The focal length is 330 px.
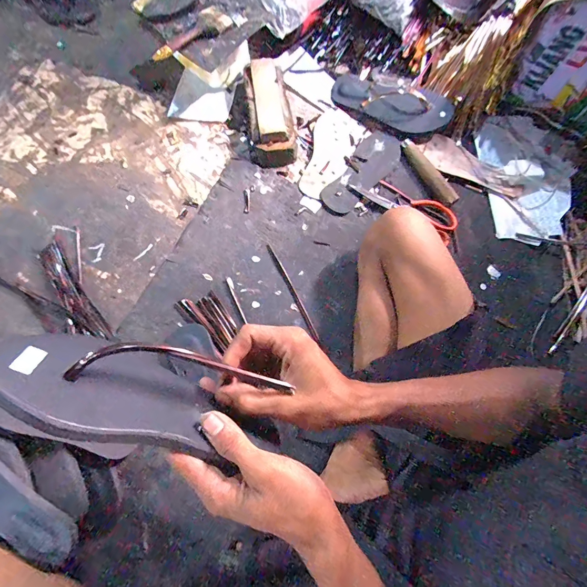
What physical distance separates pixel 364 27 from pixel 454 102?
270 millimetres

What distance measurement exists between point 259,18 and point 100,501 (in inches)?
34.33

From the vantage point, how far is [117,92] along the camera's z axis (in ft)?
2.314

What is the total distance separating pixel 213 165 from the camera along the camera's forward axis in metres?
0.665

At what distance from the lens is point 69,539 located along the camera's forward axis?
1.383ft

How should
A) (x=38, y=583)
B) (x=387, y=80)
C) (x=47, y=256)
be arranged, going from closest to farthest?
1. (x=38, y=583)
2. (x=47, y=256)
3. (x=387, y=80)

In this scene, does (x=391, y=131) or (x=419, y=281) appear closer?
(x=419, y=281)

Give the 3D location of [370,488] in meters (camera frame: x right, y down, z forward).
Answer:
(0.105, 0.266, 0.450)

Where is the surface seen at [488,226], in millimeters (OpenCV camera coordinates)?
(377, -129, 639)

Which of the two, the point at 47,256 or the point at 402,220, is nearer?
the point at 402,220

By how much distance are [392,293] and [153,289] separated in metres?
0.398

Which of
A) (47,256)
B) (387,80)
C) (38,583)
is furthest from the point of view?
(387,80)

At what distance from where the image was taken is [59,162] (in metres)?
0.653

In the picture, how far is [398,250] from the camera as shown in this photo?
1.613 ft

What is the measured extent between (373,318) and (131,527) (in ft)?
1.453

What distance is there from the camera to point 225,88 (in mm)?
720

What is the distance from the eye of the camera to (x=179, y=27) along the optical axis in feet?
2.060

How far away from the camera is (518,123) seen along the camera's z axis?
707 millimetres

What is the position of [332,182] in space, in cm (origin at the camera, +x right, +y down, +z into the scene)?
(7.7, -22.2, 66.0)

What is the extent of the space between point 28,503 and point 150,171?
56.4 cm

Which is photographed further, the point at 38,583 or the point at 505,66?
the point at 505,66

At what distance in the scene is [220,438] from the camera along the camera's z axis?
0.261 m

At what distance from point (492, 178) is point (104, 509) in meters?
0.871
